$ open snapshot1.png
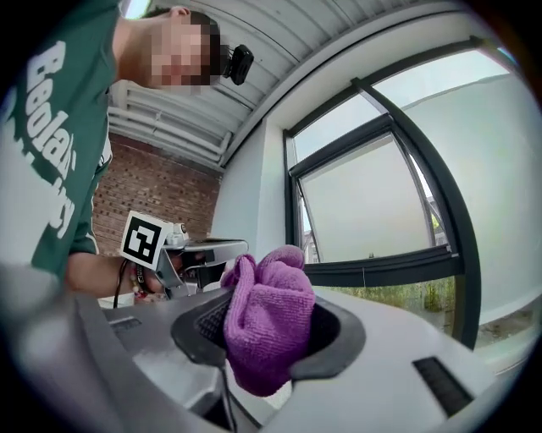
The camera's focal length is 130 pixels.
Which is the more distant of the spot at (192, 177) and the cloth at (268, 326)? spot at (192, 177)
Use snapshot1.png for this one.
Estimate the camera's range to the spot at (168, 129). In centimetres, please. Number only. 108
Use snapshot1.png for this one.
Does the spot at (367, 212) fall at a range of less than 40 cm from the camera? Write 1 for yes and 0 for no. 0
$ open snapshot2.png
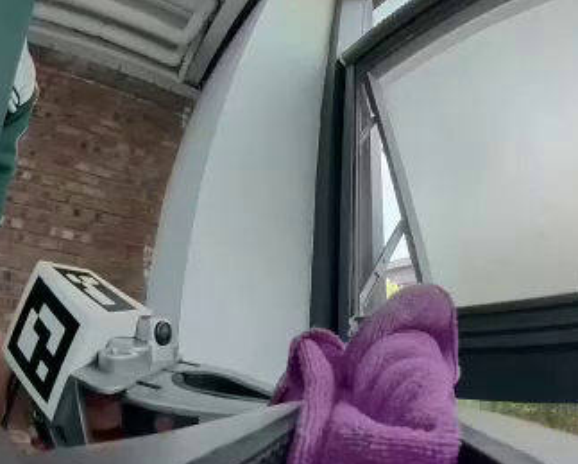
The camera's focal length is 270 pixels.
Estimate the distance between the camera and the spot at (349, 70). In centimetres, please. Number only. 70
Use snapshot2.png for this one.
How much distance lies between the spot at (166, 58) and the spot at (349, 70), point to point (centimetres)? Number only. 122
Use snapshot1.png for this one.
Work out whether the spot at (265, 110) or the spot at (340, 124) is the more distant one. spot at (265, 110)
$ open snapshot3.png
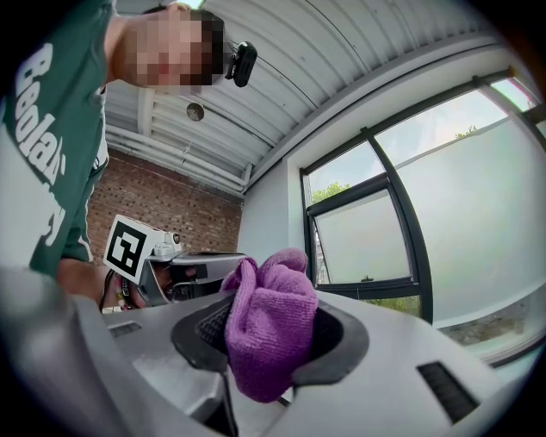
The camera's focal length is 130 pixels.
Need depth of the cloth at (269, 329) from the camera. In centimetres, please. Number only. 7
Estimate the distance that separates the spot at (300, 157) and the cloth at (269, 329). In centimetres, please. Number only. 170
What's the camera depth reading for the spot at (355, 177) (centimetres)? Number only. 113
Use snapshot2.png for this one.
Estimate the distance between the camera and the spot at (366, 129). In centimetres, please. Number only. 68
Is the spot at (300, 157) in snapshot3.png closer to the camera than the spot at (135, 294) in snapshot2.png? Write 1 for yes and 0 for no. 0
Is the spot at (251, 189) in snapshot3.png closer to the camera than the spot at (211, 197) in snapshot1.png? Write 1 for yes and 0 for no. 0
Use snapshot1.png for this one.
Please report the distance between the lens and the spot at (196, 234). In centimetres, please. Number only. 144
